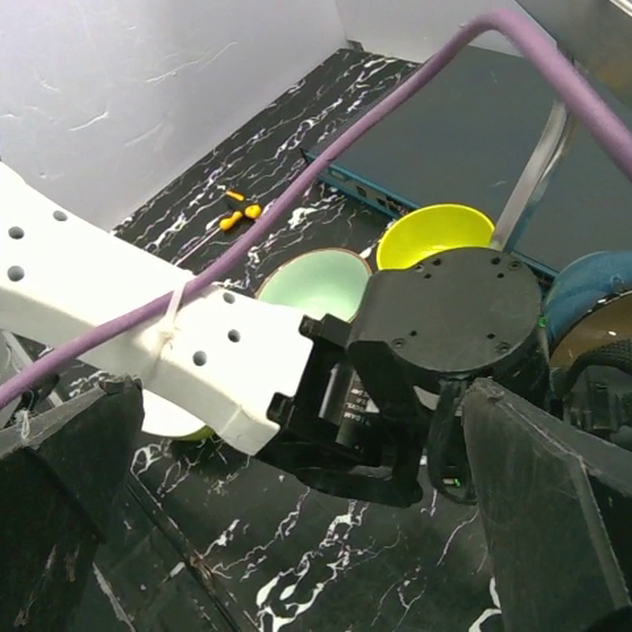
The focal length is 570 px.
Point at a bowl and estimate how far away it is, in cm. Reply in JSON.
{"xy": [445, 227], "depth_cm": 57.3}
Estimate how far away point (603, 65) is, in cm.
21.3
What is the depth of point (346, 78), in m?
0.931
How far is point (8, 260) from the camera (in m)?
0.238
